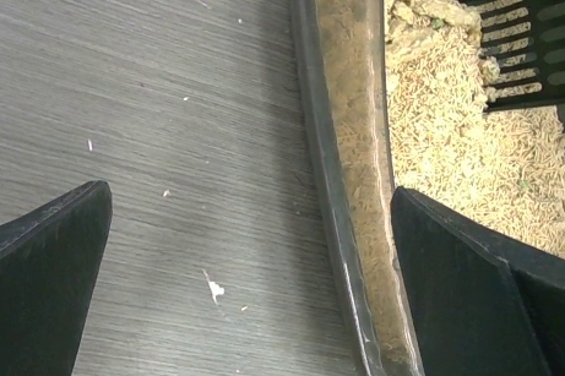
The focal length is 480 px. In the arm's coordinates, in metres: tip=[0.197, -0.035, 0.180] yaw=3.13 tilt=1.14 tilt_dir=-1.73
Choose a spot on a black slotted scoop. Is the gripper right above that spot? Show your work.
Black slotted scoop: at (546, 15)
Spot straight below the gripper: (170, 224)
Error right in the picture ≈ 0.232 m
Error up in the picture ≈ 0.140 m
Picture right, in the arm's axes = (cos(yaw), sin(yaw)) = (cos(3.13), sin(3.13)) = (-1.000, 0.012)
Picture up, in the arm's axes = (-sin(yaw), cos(yaw)) = (-0.012, -1.000)
Move = error right × picture right + error up × picture up = 0.232 × (-1.000, 0.012) + 0.140 × (-0.012, -1.000) = (-0.234, -0.137) m
New position = tip + move = (0.197, -0.035) + (-0.234, -0.137) = (-0.037, -0.172) m
Length of the move = √((-0.234)² + (-0.137)²) = 0.271 m
Lined up (within 0.02 m)? 0.271 ≥ 0.02, so no
